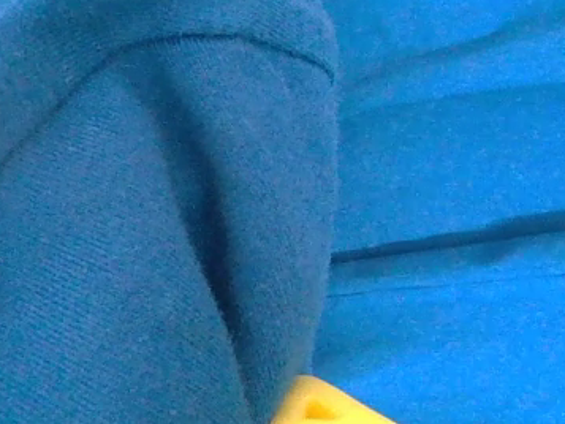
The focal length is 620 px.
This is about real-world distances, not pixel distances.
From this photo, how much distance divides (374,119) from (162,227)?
159 millimetres

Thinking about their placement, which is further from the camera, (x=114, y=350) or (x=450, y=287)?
(x=450, y=287)

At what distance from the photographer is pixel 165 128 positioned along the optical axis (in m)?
0.075

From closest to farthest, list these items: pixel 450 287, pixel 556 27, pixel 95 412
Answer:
pixel 95 412, pixel 556 27, pixel 450 287

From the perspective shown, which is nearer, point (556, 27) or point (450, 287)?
point (556, 27)

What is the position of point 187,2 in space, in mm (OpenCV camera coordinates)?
(-12, -25, 74)

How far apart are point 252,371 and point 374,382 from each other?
176 mm

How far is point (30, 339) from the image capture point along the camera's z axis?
0.207 feet

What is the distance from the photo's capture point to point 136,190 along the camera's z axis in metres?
0.070

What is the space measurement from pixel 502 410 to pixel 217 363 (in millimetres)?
208

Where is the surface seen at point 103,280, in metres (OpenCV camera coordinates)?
(-0.019, 0.007, 0.065)

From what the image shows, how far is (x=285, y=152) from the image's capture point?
0.081 m

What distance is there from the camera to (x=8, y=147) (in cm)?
6.7

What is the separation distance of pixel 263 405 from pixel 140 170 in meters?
0.033

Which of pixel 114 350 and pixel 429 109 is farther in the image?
pixel 429 109

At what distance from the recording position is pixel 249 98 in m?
0.078

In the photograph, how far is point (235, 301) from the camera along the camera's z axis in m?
0.076

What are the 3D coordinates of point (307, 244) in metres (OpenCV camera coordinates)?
(0.003, 0.004, 0.083)

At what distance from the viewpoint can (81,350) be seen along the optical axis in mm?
63

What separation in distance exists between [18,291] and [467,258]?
191 millimetres

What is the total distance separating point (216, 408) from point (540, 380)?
208 mm

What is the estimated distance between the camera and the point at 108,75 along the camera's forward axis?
0.073 meters

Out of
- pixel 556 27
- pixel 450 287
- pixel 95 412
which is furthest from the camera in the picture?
pixel 450 287
